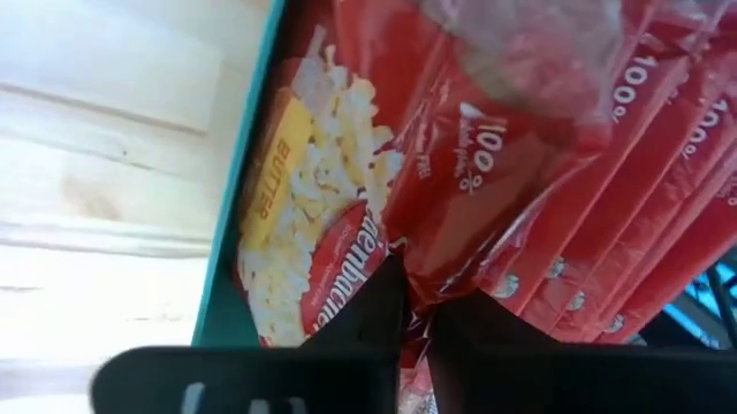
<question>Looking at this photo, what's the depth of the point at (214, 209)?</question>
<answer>6.7 inches.</answer>
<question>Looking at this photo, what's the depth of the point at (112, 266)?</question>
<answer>6.8 inches.</answer>
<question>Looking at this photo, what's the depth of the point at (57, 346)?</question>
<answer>7.4 inches.</answer>
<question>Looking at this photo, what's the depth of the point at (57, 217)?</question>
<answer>6.0 inches.</answer>
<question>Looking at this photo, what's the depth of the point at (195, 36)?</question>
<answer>5.2 inches.</answer>
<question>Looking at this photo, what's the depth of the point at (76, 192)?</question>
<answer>5.9 inches.</answer>
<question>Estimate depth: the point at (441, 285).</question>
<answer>3.2 inches.</answer>
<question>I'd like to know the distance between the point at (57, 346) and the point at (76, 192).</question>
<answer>3.7 inches.</answer>
